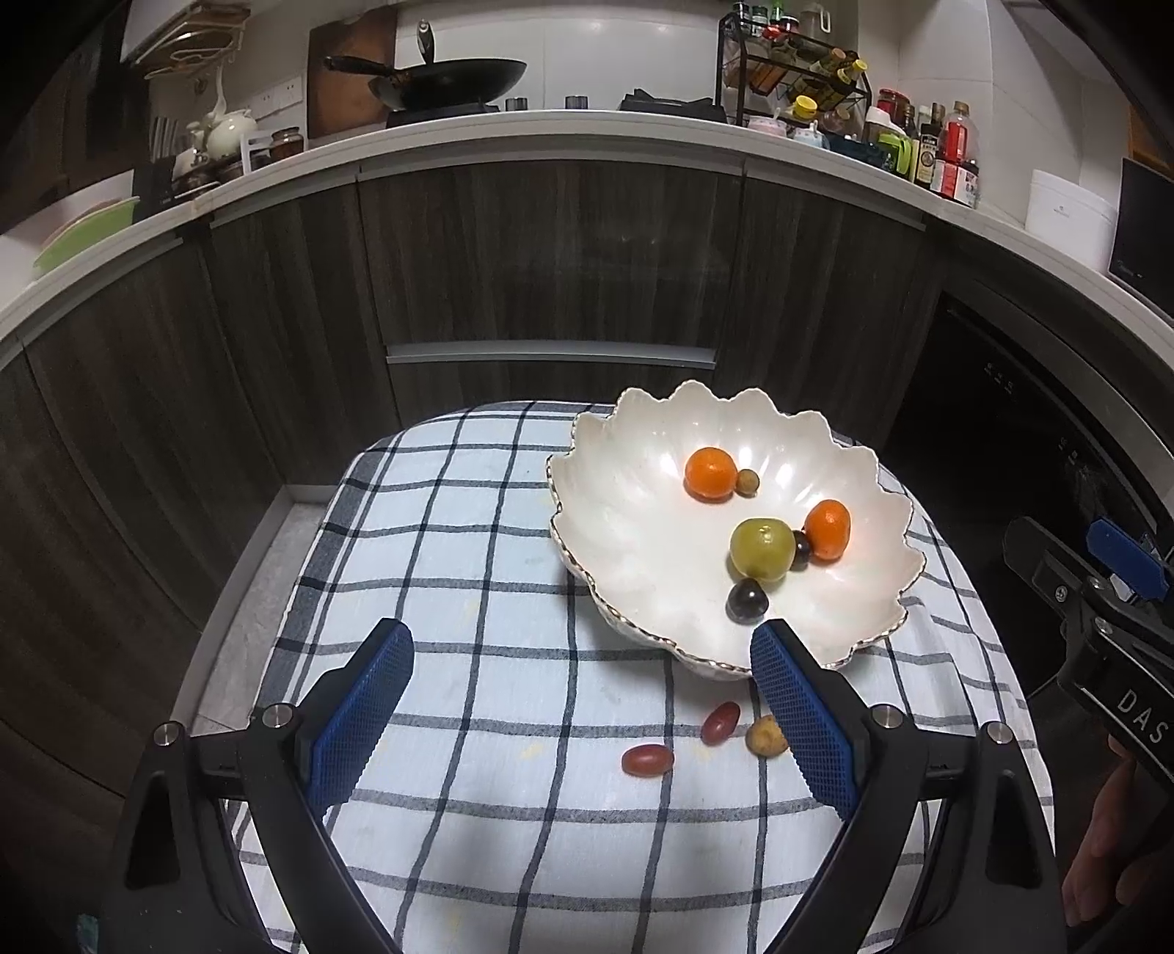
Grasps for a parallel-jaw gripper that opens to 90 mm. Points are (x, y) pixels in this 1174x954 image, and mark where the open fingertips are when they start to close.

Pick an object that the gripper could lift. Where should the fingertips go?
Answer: [[704, 559], [809, 575]]

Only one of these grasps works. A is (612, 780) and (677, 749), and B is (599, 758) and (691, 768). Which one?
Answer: B

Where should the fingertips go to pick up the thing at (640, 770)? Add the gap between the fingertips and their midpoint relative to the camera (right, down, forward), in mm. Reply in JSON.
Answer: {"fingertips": [[622, 727], [669, 798]], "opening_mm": 52, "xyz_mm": [37, 150, 224]}

